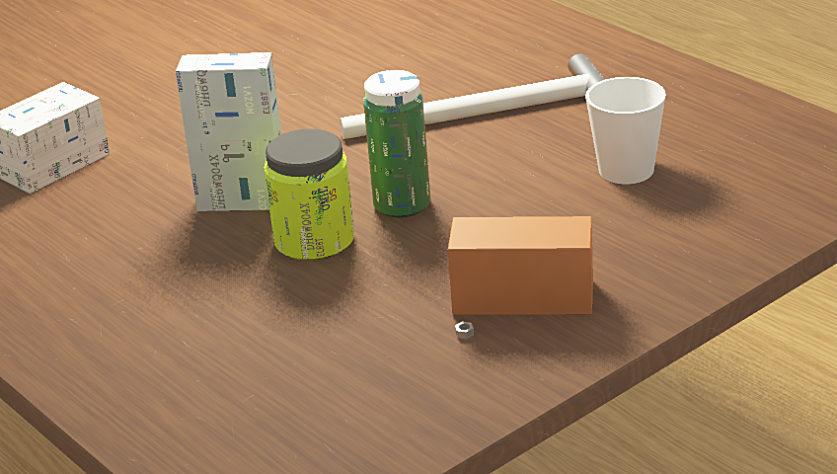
Which is closer to where the photo was taken from, point (30,461) or the hammer at (498,98)? Answer in a sentence.
Of point (30,461) and the hammer at (498,98), the camera is closer to the hammer at (498,98).
Give me the range from the camera to point (135,339). No need to be exact. Answer in a sentence.
The camera depth at point (135,339) is 6 ft.
If I'm looking through this camera, how far away is the cup at (626,126)? No need to be exact. Answer in a sentence.
The estimated depth of the cup at (626,126) from the camera is 6 ft.
Estimate the distance between the camera and the box at (50,136). No need to be exact. Answer in a sentence.
The photo places the box at (50,136) at a depth of 7 ft.
